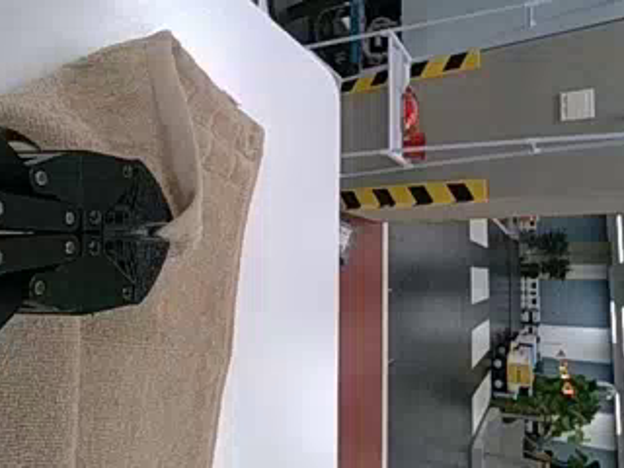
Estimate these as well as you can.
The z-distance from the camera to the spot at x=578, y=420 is 24 feet.
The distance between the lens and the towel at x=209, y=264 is 1 foot.
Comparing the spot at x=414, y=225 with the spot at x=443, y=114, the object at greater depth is the spot at x=414, y=225.
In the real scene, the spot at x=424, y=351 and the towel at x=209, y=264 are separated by 13 feet, point to point.
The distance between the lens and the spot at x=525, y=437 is 28 feet.
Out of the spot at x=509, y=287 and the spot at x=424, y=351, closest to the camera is the spot at x=424, y=351.
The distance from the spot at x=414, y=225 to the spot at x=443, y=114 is 6 feet.
